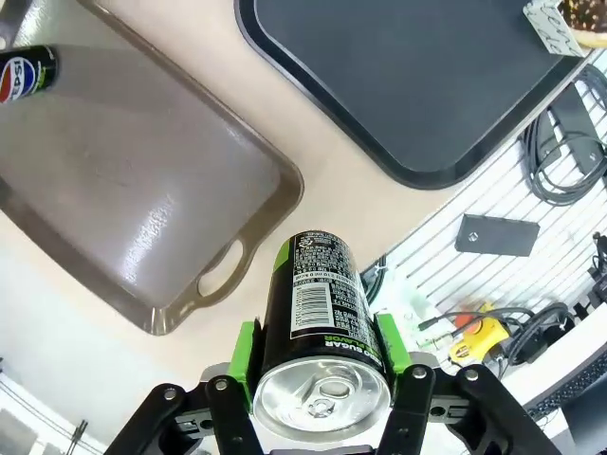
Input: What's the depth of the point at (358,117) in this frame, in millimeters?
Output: Roughly 284 mm.
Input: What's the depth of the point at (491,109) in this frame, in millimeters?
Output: Roughly 272 mm.
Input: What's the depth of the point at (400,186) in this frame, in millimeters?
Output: Roughly 315 mm.
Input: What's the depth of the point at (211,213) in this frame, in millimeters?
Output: Roughly 334 mm.
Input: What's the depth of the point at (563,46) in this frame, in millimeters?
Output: Roughly 208 mm.
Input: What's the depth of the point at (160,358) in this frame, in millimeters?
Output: Roughly 458 mm.
